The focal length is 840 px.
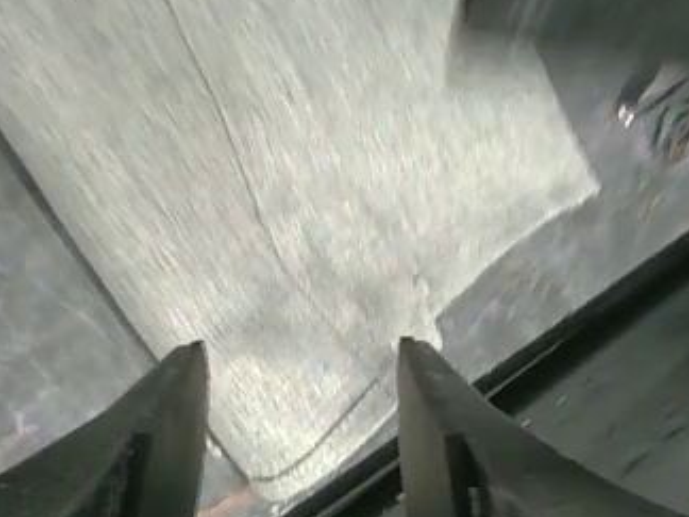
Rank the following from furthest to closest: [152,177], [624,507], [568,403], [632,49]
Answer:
[568,403], [152,177], [632,49], [624,507]

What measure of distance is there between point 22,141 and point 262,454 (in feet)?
0.413

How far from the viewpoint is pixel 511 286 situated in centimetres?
32.8

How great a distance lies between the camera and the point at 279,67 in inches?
10.33

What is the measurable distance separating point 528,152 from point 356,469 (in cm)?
13.4

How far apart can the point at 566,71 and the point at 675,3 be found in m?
0.168

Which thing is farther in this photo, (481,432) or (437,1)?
(437,1)

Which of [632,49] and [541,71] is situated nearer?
[632,49]

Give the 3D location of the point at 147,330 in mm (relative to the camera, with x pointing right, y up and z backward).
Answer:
(-60, -22, -251)

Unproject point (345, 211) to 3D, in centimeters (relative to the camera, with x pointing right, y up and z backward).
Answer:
(0.0, 1.6, -28.3)

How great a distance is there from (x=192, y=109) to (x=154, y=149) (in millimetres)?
17

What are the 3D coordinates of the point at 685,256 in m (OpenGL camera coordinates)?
(0.156, 0.001, -0.386)

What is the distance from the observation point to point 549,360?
346mm

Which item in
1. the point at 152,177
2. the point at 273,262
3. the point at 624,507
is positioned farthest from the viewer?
the point at 273,262

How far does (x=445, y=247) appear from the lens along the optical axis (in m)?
0.308

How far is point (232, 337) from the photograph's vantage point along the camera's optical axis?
0.870 ft

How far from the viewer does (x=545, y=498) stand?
0.083 m

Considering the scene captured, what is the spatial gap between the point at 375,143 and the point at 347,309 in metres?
0.058

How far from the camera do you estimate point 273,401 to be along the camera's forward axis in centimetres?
27.4

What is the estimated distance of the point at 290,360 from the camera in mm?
277

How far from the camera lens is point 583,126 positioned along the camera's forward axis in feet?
1.108

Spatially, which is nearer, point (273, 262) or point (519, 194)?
point (273, 262)

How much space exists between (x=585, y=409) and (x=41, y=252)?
0.236 m
